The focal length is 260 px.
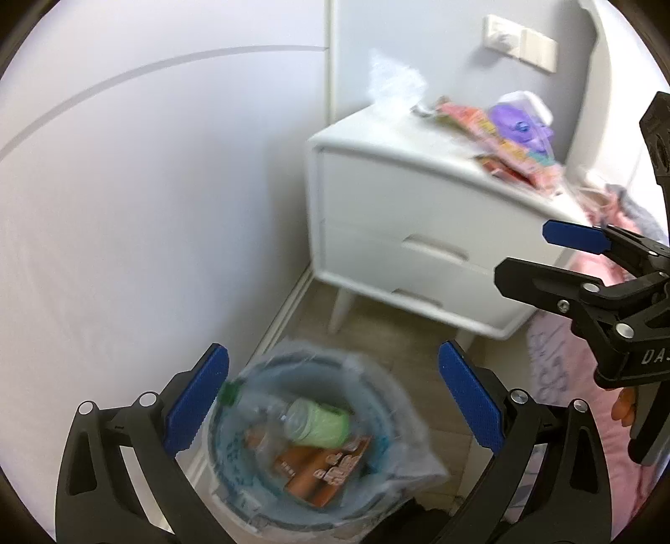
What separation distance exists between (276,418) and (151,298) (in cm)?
25.3

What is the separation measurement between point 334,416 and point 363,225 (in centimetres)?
28.2

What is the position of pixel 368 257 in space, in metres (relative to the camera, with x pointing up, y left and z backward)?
(0.027, -0.061, -0.402)

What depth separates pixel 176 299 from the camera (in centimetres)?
35.6

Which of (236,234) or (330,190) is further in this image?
(236,234)

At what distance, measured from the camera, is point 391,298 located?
1.462 ft

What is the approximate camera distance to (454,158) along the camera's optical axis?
0.850 feet

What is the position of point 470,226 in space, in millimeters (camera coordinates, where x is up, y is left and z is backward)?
(59, -173, -282)

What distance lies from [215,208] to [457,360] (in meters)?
0.40

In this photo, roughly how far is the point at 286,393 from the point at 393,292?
0.24m

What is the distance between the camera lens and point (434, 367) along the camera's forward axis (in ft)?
2.15

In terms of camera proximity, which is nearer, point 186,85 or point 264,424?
point 186,85

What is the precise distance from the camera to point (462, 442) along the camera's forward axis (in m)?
0.50

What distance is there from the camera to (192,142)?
28.1 cm

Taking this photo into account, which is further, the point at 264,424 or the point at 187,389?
the point at 264,424

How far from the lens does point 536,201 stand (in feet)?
0.71

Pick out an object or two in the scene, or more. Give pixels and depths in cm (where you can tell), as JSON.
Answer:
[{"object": "white nightstand", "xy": [402, 234], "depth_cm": 34.2}, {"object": "brown packet", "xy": [325, 463], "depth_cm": 29.7}, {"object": "clear plastic bottle", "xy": [306, 421]}, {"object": "round bin", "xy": [379, 402], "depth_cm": 30.5}, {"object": "purple pack", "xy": [524, 126], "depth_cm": 32.8}]

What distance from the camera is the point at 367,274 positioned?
17.02 inches
